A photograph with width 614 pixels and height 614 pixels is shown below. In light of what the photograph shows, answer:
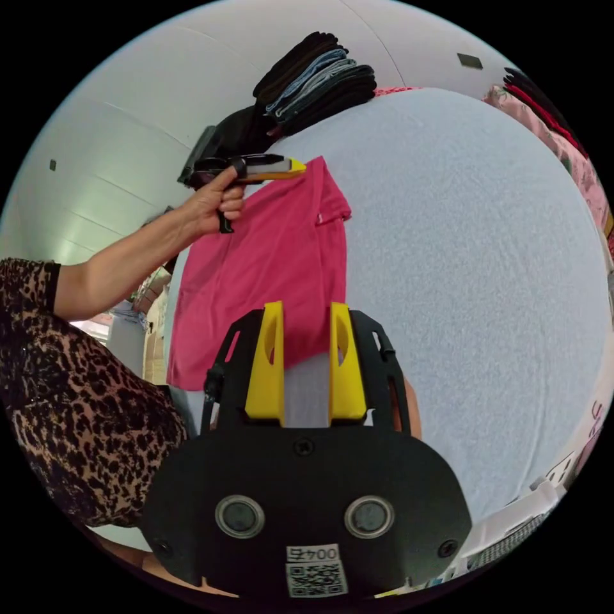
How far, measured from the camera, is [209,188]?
0.705ft

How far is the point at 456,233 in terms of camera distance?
0.467 ft

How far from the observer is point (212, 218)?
0.814 ft

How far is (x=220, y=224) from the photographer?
262 millimetres
